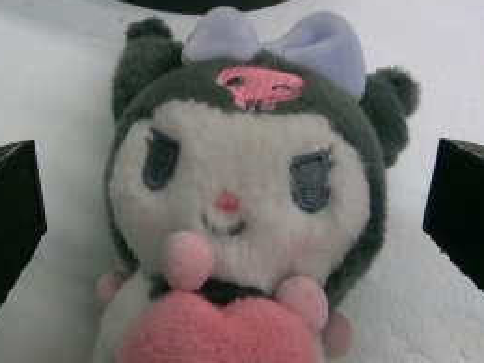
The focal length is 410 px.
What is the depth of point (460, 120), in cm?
14.6
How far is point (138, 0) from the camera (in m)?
0.16
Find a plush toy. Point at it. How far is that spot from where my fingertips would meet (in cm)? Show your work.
Where the fingertips would meet: pixel (222, 162), depth ≈ 11.2 cm
Plush toy: pixel (263, 134), depth ≈ 7.4 cm
Ahead = object depth - fingertip depth = 7.4 - 11.2 = -3.8 cm
Right of the fingertips ≈ 0.5 cm
Down from the fingertips ≈ -0.7 cm
Total distance = √(ahead² + right² + down²) = √((-3.8)² + 0.5² + (-0.7)²) = 3.9 cm
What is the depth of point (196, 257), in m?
0.07
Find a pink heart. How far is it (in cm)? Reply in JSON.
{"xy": [185, 330], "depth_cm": 5.8}
